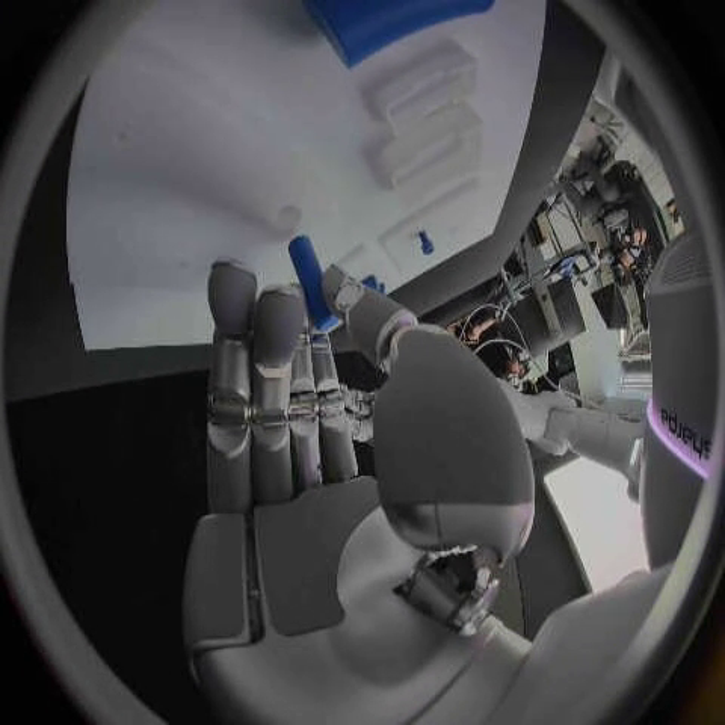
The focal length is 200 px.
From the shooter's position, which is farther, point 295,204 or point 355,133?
point 295,204

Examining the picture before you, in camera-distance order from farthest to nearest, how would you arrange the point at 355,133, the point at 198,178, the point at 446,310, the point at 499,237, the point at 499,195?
the point at 446,310
the point at 499,237
the point at 499,195
the point at 355,133
the point at 198,178

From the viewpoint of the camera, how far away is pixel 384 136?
9.5 cm

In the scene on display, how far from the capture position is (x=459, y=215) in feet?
0.650

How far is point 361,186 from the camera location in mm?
126

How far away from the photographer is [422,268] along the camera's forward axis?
0.309 m

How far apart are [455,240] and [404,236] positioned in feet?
0.353

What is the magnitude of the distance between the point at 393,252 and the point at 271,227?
0.502 ft

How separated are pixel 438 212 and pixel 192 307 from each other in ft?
0.845

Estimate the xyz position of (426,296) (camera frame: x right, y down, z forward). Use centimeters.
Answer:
(18.7, -13.7, 50.7)

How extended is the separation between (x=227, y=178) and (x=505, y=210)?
339mm

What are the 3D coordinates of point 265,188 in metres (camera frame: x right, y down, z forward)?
(-0.053, -0.081, 0.095)

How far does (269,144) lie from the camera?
7.4cm

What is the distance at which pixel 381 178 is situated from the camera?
4.92 inches

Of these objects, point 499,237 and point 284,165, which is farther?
point 499,237

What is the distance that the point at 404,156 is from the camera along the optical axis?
11.1cm

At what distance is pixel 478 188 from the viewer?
16.1cm

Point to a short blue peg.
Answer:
(310, 281)
